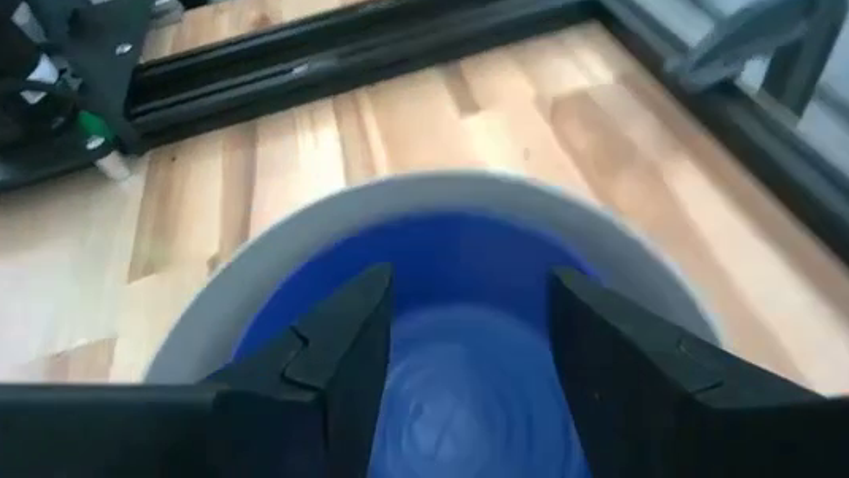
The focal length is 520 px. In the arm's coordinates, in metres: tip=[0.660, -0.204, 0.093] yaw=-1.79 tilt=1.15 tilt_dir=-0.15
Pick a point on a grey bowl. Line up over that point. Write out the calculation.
Grey bowl: at (402, 208)
Going straight down, the gripper lands at: (501, 433)
Offset right in the image ≈ -0.027 m
Offset up in the image ≈ 0.063 m
Image right, in the arm's axes = (cos(yaw), sin(yaw)) = (cos(-1.79), sin(-1.79)) = (-0.217, -0.976)
Image up, in the arm's axes = (-sin(yaw), cos(yaw)) = (0.976, -0.217)
Move = offset right * image right + offset up * image up = -0.027 * (-0.217, -0.976) + 0.063 * (0.976, -0.217) = (0.067, 0.013) m
New position = tip + move = (0.660, -0.204) + (0.067, 0.013) = (0.727, -0.191) m
Distance to move = sqrt(0.067^2 + 0.013^2) = 0.068 m
Lined up before the move (within 0.02 m)? 0.068 >= 0.02, so no
